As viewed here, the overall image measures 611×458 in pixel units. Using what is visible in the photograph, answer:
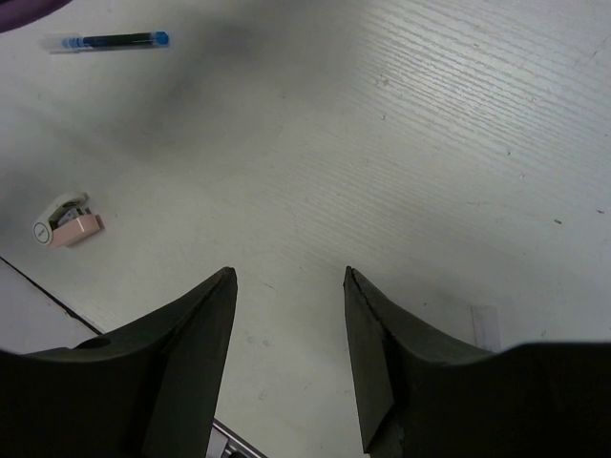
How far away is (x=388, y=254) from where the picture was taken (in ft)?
0.89

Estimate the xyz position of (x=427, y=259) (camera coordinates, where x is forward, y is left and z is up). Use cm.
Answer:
(26.0, -8.5, -1.7)

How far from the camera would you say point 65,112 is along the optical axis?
0.36 meters

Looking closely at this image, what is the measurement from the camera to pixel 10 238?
0.43 metres

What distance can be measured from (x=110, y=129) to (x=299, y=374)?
280 millimetres

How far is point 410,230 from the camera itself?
0.856ft

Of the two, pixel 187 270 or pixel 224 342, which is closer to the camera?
pixel 224 342

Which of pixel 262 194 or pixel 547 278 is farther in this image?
pixel 262 194

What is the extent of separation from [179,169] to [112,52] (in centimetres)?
12.0

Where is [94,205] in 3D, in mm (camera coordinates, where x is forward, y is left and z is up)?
(369, 211, 29)

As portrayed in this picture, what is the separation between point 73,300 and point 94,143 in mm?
176

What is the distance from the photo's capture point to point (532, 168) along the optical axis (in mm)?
227

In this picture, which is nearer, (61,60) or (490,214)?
(490,214)

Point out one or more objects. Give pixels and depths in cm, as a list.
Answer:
- table (458, 123): 23.7 cm

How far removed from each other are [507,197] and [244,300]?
216mm

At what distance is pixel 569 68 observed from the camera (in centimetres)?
21.1

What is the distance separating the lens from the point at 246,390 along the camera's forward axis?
1.119 feet

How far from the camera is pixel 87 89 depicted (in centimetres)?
34.4
